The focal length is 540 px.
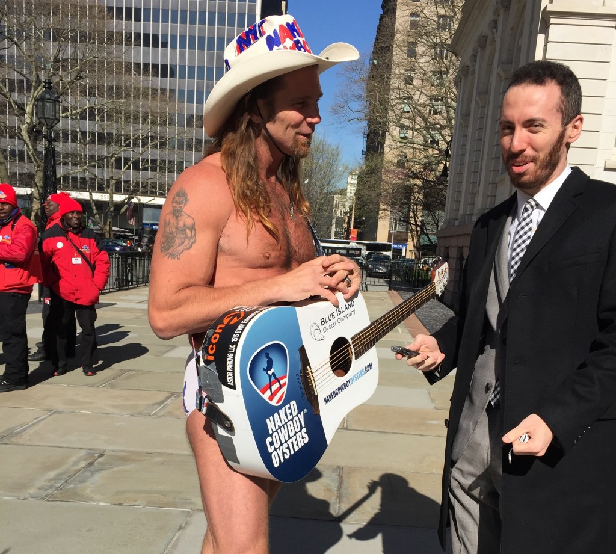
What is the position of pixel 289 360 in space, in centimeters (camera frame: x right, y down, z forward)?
(-6, 26, 172)

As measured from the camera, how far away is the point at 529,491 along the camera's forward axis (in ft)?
5.53

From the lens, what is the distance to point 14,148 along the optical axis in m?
48.5

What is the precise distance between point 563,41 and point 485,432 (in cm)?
1338

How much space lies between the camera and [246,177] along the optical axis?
190cm

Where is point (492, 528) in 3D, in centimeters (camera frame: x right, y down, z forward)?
(67, 91, 197)

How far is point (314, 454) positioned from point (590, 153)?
516 inches

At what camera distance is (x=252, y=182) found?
191 cm

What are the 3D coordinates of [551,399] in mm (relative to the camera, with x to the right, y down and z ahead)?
(709, 358, 1586)

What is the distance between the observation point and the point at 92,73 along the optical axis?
23984 mm

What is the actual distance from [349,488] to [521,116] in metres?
2.84

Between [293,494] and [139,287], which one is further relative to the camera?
[139,287]

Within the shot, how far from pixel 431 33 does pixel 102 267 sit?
84.0ft

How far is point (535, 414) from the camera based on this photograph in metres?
1.59

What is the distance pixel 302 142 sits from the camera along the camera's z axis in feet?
6.45

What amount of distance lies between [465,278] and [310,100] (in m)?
0.93

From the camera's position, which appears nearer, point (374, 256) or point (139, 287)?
point (139, 287)

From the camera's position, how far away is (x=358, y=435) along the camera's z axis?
15.9ft

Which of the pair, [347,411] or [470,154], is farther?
[470,154]

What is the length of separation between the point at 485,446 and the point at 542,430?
0.40 m

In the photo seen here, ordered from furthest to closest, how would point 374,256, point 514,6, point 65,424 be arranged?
point 374,256 > point 514,6 > point 65,424

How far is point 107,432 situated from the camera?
4.68 metres

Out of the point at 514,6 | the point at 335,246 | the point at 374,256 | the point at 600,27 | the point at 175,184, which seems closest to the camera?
the point at 175,184
